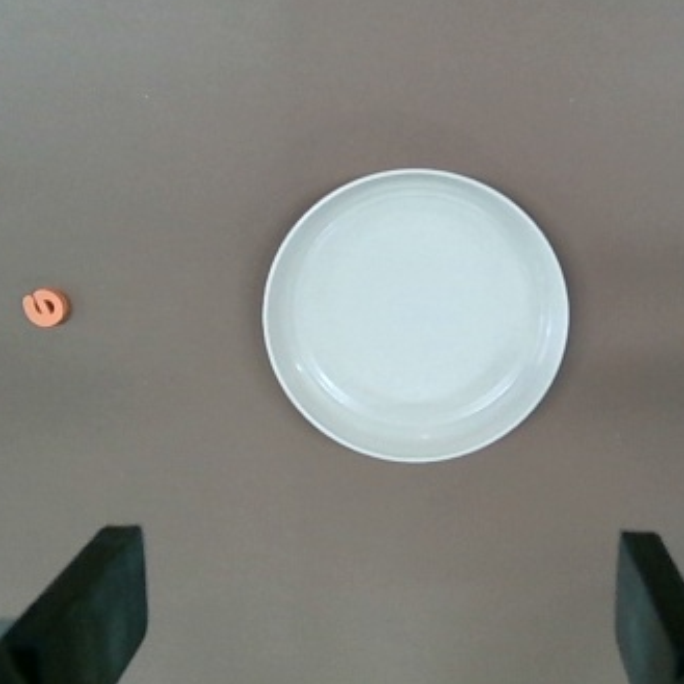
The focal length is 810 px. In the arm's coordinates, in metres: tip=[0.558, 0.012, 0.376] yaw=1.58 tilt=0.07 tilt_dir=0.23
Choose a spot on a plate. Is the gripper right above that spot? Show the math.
Plate: pixel (416, 310)
Spot straight below the gripper: (411, 243)
Error right in the picture ≈ 0.003 m
Error up in the picture ≈ -0.046 m
Picture right, in the arm's axes = (cos(yaw), sin(yaw)) = (cos(1.58), sin(1.58)) = (-0.009, 1.000)
Picture up, in the arm's axes = (-sin(yaw), cos(yaw)) = (-1.000, -0.009)
Move = error right × picture right + error up × picture up = 0.003 × (-0.009, 1.000) + (-0.046) × (-1.000, -0.009) = (0.046, 0.003) m
New position = tip + move = (0.558, 0.012) + (0.046, 0.003) = (0.604, 0.015) m
Distance to move = √(0.046² + 0.003²) = 0.046 m
Lined up (within 0.02 m)? 0.046 ≥ 0.02, so no
